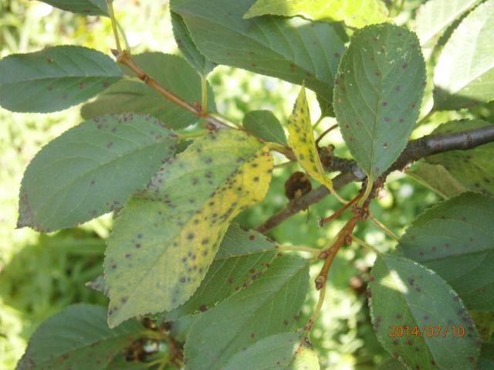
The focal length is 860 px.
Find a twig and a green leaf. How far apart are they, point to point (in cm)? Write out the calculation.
Twig: at (166, 92), depth ~ 34.0 cm
Green leaf: at (182, 222), depth ~ 27.5 cm
Difference across the image ~ 5.0 cm
Depth difference = 34.0 - 27.5 = 6.5 cm
Total distance = sqrt(difference across the image**2 + depth difference**2) = sqrt(5.0**2 + 6.5**2) = 8.2 cm
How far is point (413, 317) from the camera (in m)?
0.292
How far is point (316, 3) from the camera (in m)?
0.318
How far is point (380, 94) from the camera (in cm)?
30.2
